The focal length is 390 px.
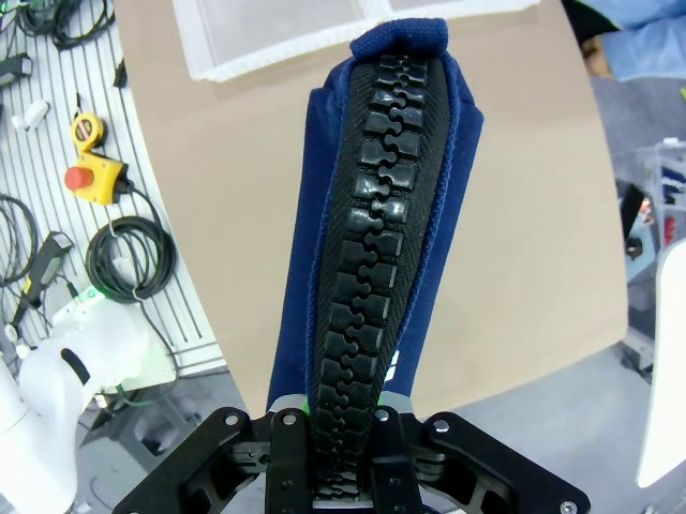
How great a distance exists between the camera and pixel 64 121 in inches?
21.67

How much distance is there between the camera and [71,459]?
346mm

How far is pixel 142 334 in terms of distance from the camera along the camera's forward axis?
603 mm

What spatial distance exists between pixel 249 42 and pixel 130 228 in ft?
1.184

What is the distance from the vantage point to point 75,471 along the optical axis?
0.341 meters

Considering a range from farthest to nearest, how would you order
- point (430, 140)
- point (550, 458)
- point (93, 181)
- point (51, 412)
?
point (550, 458)
point (93, 181)
point (51, 412)
point (430, 140)

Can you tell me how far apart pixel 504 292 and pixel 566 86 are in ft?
0.962

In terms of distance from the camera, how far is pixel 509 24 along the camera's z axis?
40.2cm

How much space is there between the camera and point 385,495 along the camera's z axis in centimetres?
8.2

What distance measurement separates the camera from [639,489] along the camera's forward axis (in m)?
1.726

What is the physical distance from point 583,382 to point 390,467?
186.4 centimetres

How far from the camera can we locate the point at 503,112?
0.430 m

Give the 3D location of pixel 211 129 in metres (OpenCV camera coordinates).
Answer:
(-0.160, -0.165, 0.437)

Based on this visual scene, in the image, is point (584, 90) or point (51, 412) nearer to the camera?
point (51, 412)

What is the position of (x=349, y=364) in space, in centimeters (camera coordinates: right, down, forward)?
(0.2, 2.5, 9.5)

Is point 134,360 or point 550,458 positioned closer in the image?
point 134,360

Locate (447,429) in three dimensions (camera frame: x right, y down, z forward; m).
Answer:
(0.031, 0.050, 0.107)

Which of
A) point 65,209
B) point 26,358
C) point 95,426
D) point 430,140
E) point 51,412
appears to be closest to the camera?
point 430,140

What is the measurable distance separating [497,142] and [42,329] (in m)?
0.883

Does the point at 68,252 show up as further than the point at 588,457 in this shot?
No

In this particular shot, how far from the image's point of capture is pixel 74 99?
1.779 ft

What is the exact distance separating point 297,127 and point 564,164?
345mm

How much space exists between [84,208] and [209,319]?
1.146ft
